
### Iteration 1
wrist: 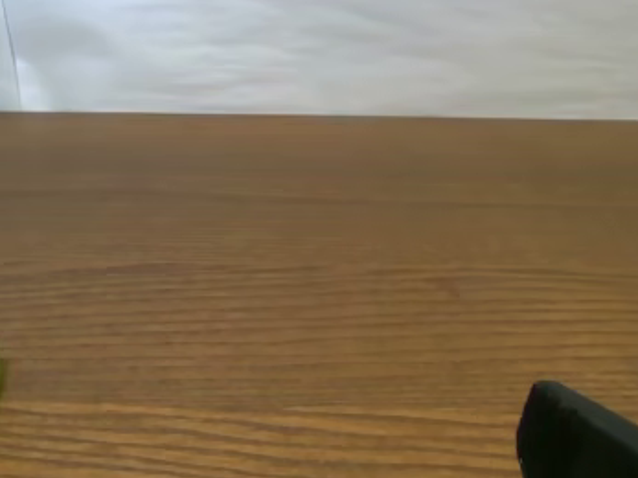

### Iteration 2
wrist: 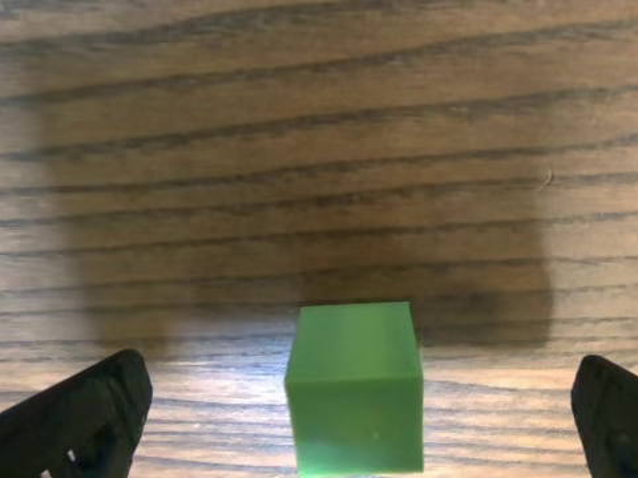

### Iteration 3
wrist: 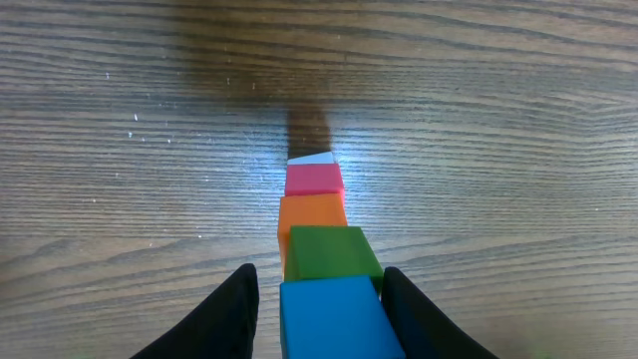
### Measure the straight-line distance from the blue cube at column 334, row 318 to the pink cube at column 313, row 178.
0.081 meters.

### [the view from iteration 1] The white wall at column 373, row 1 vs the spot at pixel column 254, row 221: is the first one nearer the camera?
Nope.

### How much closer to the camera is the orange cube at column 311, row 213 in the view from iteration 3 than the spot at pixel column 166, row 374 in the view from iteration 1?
0.194 meters.

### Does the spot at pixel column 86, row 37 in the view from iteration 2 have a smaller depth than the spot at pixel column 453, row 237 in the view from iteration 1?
Yep.

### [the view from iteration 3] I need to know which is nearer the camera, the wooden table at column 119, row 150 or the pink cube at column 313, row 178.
The pink cube.

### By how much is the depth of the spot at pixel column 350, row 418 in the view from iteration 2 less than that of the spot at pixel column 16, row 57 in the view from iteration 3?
0.074 meters.

